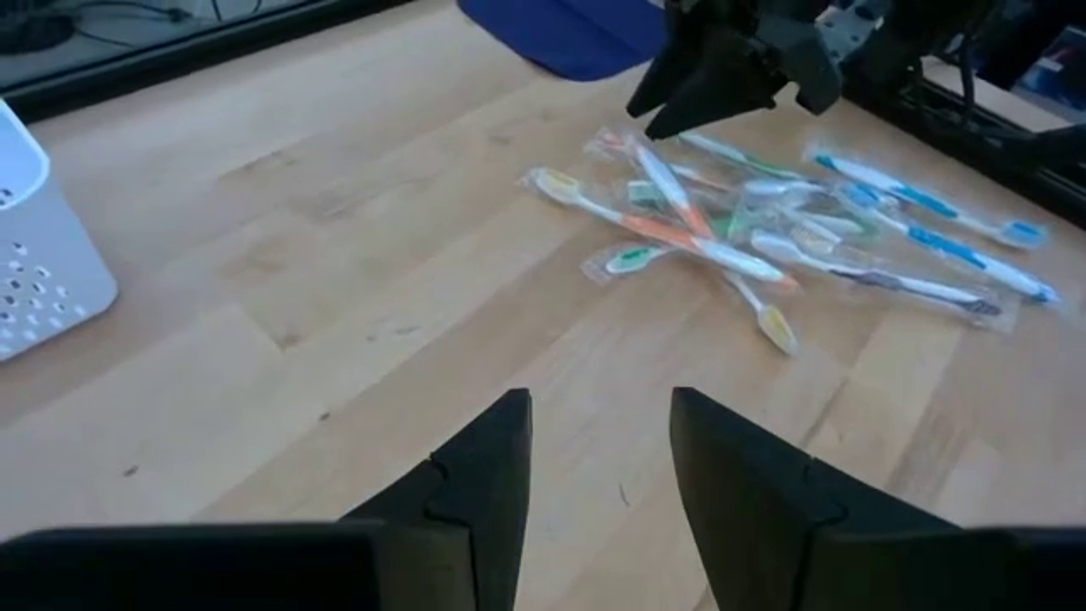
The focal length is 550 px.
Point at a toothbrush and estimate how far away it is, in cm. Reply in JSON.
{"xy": [1015, 235], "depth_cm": 42.8}
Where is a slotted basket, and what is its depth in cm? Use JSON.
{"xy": [58, 285], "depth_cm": 25.7}
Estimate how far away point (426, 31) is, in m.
0.487
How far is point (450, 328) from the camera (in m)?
0.314
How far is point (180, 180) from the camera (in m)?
0.348
